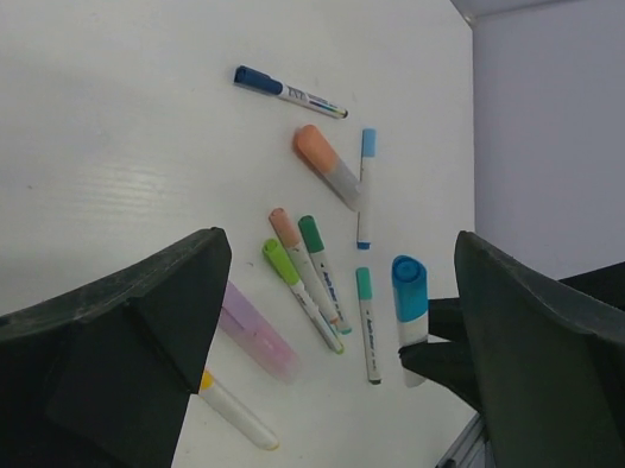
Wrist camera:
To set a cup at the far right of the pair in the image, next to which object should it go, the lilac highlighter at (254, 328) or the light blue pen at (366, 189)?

The light blue pen.

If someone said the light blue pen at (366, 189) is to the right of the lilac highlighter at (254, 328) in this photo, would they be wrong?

No.

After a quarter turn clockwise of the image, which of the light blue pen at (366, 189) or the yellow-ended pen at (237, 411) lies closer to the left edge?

The yellow-ended pen.

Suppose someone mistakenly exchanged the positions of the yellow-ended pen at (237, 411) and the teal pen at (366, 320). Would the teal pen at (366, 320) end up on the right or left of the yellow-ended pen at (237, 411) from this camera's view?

Left.

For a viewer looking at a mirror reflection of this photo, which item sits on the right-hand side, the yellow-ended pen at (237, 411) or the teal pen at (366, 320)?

The yellow-ended pen.

